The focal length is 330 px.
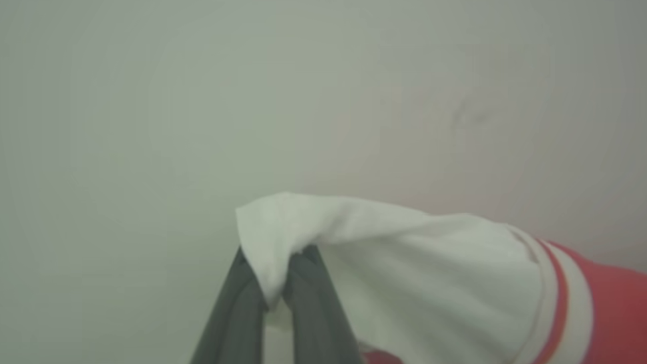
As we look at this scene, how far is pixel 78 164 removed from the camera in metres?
0.19

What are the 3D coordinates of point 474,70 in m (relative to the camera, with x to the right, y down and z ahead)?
(0.084, -0.063, 0.191)

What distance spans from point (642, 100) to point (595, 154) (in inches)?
1.59

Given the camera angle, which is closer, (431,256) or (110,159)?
(431,256)

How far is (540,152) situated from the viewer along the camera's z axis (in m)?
0.21

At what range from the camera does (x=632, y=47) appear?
196mm

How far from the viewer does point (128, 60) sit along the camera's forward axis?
0.559ft

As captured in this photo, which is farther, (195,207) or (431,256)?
(195,207)

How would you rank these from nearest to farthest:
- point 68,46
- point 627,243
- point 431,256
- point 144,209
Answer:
point 431,256, point 68,46, point 144,209, point 627,243

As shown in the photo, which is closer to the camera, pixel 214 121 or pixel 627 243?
pixel 214 121

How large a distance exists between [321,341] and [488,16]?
0.629 feet

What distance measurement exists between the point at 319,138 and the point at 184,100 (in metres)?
0.08

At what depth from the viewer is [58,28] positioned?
0.529ft

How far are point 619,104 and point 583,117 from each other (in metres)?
0.02

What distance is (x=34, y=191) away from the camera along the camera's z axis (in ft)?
0.62

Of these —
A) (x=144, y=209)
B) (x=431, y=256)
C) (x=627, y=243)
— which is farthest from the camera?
(x=627, y=243)

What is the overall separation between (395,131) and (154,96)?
5.52 inches

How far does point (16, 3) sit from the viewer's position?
6.09 inches

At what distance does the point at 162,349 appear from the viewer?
0.775 feet

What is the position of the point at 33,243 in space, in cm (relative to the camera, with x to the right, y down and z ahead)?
(-19.6, 4.2, 20.0)

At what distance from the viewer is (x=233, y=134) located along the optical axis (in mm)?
190

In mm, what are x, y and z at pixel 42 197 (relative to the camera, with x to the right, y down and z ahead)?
(-180, 10, 190)
